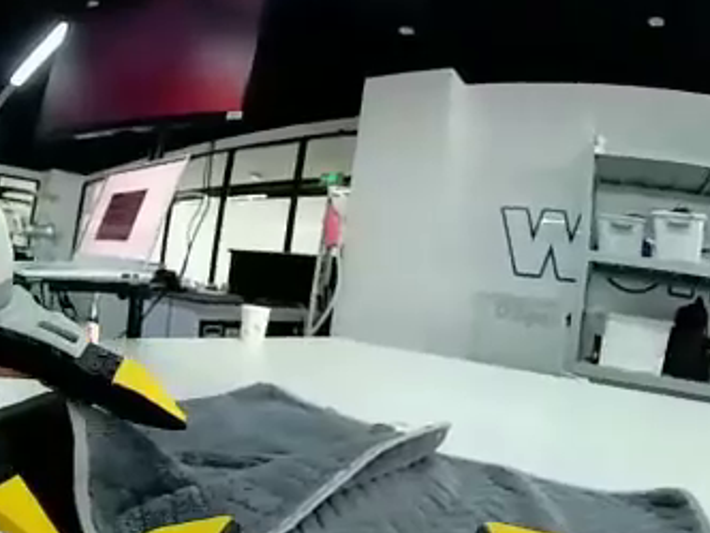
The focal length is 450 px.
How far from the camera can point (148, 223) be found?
31.97 inches

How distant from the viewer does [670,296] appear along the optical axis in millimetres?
2268

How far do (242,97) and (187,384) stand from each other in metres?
0.500

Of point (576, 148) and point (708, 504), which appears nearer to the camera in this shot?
point (708, 504)

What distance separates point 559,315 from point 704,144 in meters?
1.548

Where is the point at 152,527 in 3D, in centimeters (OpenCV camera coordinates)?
(-10.0, 12.6, 17.9)

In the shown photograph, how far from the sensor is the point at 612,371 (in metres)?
1.953

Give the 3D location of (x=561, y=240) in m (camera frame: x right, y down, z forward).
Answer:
(1.316, -0.190, 2.689)

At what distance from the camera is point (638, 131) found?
96.20 inches

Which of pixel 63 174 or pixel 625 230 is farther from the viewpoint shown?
pixel 63 174

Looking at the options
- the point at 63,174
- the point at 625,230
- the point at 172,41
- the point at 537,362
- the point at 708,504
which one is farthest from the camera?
the point at 63,174

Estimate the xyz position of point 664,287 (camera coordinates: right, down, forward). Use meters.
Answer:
(1.885, 0.072, 2.300)

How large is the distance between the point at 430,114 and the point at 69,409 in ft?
10.127

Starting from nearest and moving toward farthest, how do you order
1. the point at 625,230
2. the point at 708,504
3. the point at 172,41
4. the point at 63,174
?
the point at 708,504, the point at 172,41, the point at 625,230, the point at 63,174

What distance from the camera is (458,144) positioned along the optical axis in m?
2.951

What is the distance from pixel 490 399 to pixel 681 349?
2005 millimetres

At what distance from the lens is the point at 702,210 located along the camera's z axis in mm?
2127

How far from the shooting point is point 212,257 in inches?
186.29

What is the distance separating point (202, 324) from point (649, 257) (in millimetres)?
2376

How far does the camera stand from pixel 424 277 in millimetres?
2868

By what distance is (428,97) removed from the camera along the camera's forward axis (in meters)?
3.017

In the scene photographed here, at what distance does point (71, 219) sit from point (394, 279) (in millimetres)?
4071

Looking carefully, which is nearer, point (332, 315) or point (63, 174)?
point (332, 315)
